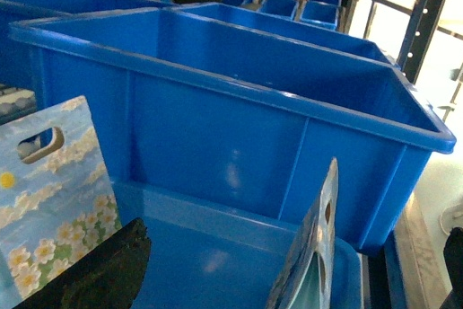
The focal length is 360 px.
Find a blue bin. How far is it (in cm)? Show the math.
Location: (229, 121)
Edges: (31, 56), (421, 172)
Size in pixels = √((421 - 31)² + (172 - 56)²) = 407 px
Real size ≈ 41.8 cm
Depth = focal length × real size / size in pixels = 360 × 41.8 / 407 = 37.0 cm
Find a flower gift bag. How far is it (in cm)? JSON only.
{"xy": [44, 205], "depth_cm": 27.5}
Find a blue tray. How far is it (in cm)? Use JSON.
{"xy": [217, 259], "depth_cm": 37.8}
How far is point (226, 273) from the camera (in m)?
0.364
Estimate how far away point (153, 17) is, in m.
0.642
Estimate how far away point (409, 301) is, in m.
0.334
